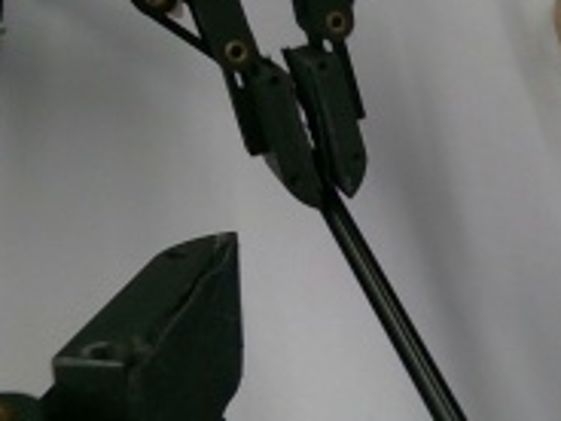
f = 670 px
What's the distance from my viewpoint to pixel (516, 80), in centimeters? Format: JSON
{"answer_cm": 34.3}

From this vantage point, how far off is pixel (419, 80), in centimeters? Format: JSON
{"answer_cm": 34.9}

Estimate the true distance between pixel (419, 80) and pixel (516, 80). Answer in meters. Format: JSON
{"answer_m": 0.053}

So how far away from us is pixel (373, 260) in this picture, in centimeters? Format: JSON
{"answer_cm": 17.6}

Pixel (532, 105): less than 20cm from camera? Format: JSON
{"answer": false}

